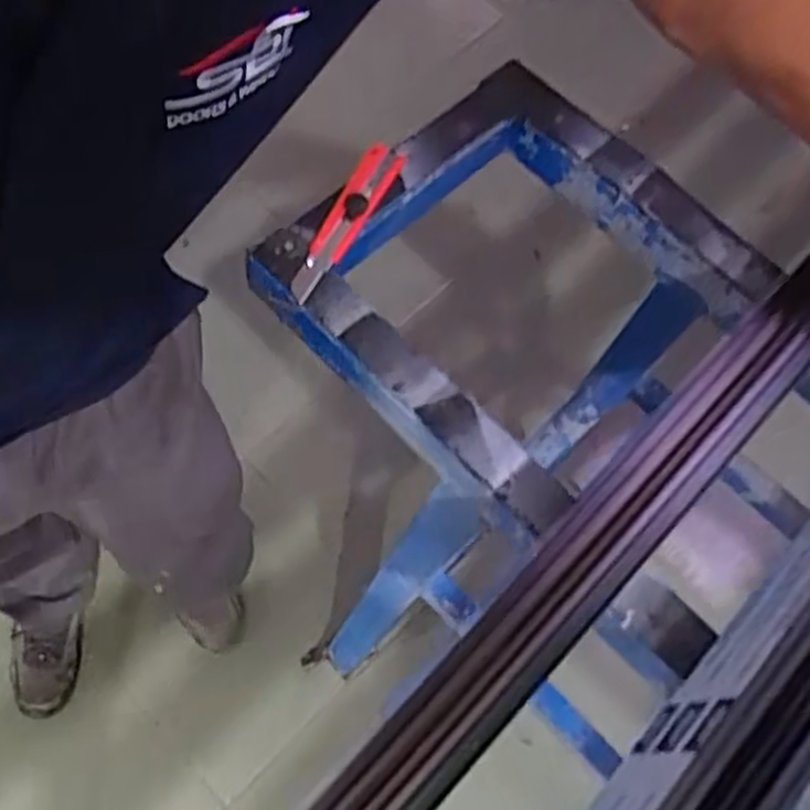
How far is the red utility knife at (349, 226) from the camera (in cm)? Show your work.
Edge pixels: (391, 151), (293, 294)
Physical span across the line of sight: about 15.4 cm
Span in pixels = sqrt((391 - 293)^2 + (294 - 151)^2) = 173 px
Focal length: about 830 px
Distance = focal length * physical span / span in pixels = 830 * 15.4 / 173 = 73.9 cm
